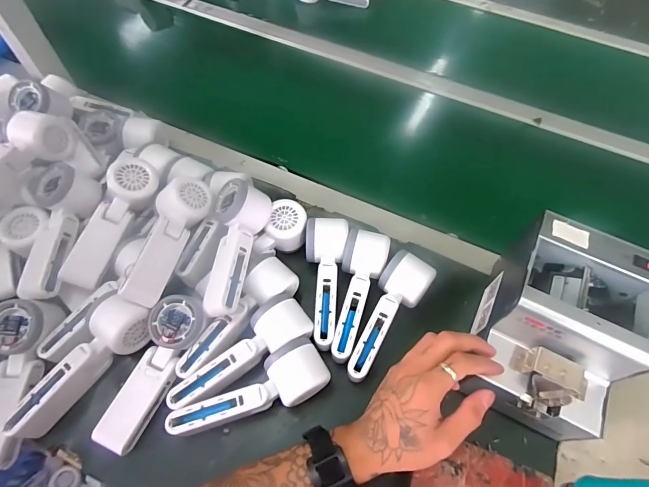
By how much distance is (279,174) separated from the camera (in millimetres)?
604

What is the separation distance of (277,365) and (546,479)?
11.15 inches

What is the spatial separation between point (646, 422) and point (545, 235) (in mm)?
262

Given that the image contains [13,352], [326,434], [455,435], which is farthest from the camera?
[13,352]

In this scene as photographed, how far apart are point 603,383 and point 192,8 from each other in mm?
955

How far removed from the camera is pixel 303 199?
57.1 cm

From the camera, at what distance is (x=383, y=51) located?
1.020 meters

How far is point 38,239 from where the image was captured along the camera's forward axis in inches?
18.26

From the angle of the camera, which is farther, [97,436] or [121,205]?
[121,205]

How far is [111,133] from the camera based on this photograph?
56.1cm

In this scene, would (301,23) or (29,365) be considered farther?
(301,23)

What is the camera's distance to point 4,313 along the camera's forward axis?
420 millimetres

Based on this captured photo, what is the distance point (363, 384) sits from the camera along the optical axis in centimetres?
45.5

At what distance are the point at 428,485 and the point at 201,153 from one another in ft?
1.726

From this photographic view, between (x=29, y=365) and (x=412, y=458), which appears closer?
(x=412, y=458)

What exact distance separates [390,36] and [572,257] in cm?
82.8

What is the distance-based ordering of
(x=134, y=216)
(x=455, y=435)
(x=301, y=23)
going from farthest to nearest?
1. (x=301, y=23)
2. (x=134, y=216)
3. (x=455, y=435)

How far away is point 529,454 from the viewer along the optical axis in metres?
0.408

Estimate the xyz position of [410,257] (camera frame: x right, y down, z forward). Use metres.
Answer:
(0.106, 0.016, 0.466)

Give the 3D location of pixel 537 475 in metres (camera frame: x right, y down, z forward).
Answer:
(0.207, 0.224, 0.364)

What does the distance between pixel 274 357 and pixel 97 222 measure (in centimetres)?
26.4

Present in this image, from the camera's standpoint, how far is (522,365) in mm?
374

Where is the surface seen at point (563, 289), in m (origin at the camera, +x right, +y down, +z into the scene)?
(0.240, 0.046, 0.377)
